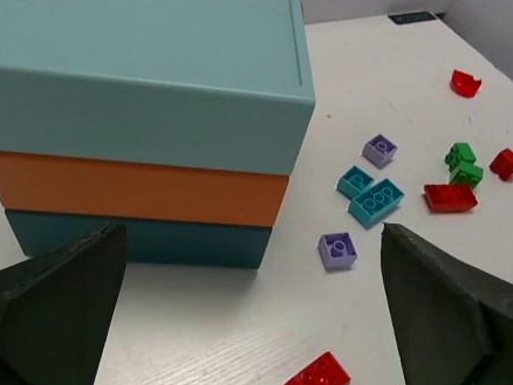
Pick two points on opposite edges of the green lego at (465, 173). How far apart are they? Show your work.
Real size ≈ 3.8 cm
Endpoints: (452, 170), (482, 178)
Size in pixels = √((482 − 452)² + (178 − 170)²) = 31 px
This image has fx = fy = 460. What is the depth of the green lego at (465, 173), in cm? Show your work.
Depth = focal length × real size / size in pixels = 460 × 3.8 / 31 = 56.4 cm
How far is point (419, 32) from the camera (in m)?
0.86
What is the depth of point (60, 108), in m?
0.30
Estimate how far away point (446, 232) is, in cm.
56.1
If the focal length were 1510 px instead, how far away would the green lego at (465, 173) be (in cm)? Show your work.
Depth = focal length × real size / size in pixels = 1510 × 3.8 / 31 = 185.1 cm
